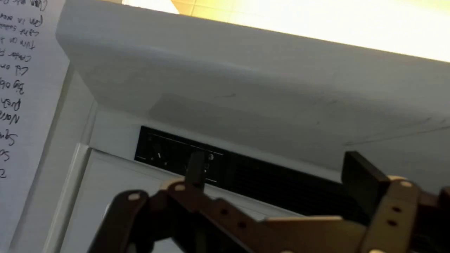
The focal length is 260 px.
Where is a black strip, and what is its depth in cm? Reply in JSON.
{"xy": [242, 172], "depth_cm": 32.8}
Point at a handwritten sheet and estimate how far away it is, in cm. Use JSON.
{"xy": [24, 105], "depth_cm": 41.4}
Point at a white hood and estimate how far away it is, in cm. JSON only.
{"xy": [246, 80], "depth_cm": 20.1}
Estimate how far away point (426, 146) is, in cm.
19.9
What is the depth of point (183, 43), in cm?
20.8
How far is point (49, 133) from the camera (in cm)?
40.4
